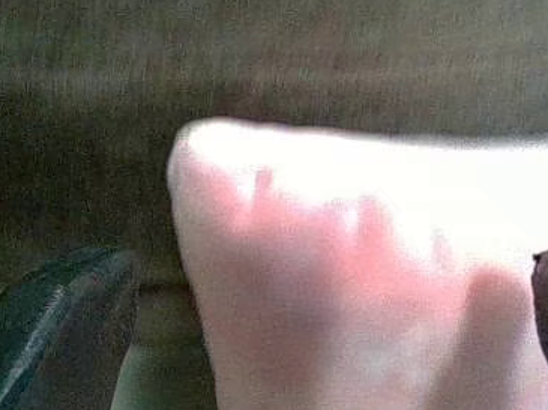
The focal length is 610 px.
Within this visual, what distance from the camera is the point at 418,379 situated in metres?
0.116

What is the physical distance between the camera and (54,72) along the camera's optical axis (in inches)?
5.30

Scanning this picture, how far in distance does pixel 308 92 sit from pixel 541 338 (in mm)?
76

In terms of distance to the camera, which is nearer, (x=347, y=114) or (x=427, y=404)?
(x=427, y=404)

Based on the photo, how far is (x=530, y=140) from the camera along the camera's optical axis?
18.4cm

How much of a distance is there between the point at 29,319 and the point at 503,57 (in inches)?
5.37

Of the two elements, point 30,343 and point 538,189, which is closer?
point 30,343

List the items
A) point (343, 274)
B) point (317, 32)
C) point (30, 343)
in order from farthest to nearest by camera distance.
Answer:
point (317, 32) > point (343, 274) > point (30, 343)

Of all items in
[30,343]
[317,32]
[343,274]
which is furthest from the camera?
[317,32]

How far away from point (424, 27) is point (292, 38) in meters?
0.034

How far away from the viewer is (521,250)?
11.8cm

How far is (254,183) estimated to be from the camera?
0.116 metres

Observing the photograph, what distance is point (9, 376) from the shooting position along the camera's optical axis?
0.065 meters

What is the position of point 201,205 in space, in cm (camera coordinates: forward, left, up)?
(11.8, 1.4, 0.0)

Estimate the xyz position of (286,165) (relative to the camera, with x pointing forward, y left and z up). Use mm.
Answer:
(118, -2, 7)

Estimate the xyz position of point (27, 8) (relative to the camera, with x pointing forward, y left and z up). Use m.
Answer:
(0.124, 0.049, 0.039)

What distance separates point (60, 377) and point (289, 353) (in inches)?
2.13

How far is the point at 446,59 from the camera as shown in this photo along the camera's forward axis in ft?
0.507

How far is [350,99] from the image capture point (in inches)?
6.01

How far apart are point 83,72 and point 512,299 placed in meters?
0.100

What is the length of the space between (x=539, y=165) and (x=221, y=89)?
0.253ft

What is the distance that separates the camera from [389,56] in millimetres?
148

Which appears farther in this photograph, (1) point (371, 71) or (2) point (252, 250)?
(1) point (371, 71)
